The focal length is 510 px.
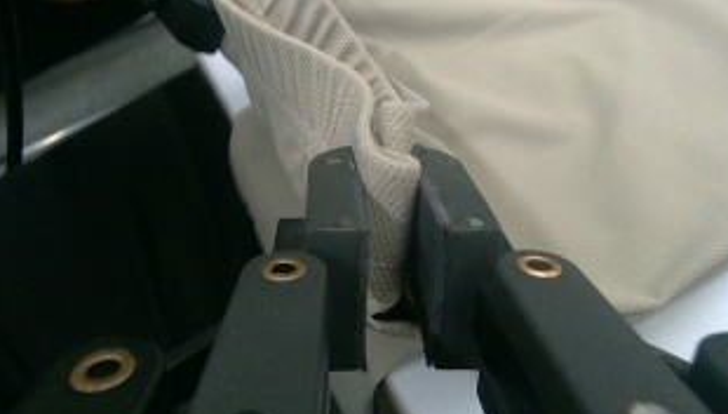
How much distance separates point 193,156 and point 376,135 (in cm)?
25.9

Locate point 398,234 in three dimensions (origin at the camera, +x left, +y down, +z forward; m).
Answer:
(-0.007, 0.005, 0.100)

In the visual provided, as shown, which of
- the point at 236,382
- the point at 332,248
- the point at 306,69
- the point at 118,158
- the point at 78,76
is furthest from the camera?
the point at 78,76

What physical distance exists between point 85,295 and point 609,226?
0.907 ft

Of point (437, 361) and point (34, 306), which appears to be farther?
point (34, 306)

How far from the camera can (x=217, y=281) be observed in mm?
314

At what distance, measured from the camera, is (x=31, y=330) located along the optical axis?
27.8 centimetres

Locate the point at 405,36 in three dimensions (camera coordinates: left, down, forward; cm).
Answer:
(-1.8, -7.7, 23.0)

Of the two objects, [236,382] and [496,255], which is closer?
[236,382]

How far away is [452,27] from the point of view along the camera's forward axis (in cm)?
22.7

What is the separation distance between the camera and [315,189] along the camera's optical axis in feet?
0.301

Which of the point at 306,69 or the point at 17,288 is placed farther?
the point at 17,288

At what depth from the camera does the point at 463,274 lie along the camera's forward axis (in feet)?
0.265

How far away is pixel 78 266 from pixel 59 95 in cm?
117.4

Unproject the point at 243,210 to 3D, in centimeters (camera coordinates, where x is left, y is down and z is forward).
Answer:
(7.8, 0.2, 32.8)

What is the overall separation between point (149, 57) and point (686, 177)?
1.354 m

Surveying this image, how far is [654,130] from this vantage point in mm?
183

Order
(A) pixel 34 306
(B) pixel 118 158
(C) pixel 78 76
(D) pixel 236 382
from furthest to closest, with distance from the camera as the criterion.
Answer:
(C) pixel 78 76, (B) pixel 118 158, (A) pixel 34 306, (D) pixel 236 382

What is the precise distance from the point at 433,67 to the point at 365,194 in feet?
0.438

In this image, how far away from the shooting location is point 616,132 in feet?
0.605

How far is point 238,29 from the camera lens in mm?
133

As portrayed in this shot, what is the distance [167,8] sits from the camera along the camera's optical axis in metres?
0.156

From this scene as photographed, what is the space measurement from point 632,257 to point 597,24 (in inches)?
4.23
